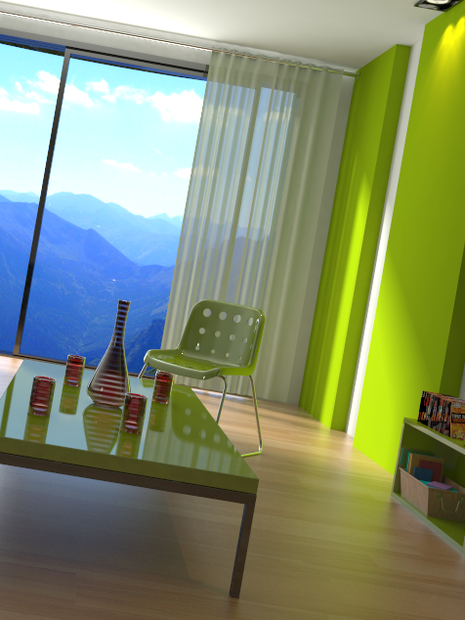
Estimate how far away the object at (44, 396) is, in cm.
287.7
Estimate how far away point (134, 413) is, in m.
2.812
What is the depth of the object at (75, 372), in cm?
360.7
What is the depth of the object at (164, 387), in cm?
356.3
